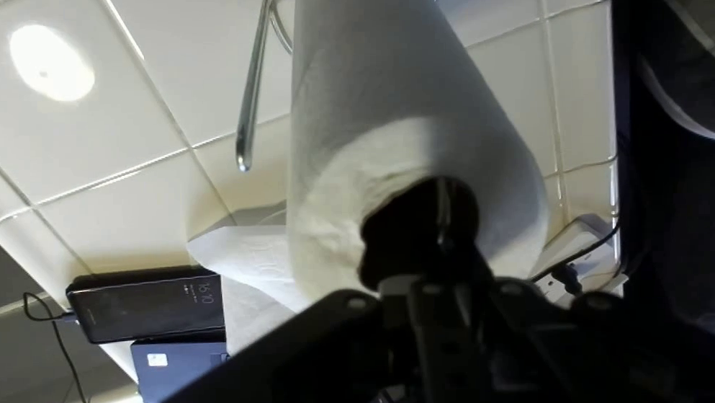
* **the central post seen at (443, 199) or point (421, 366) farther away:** The central post seen at (443, 199).
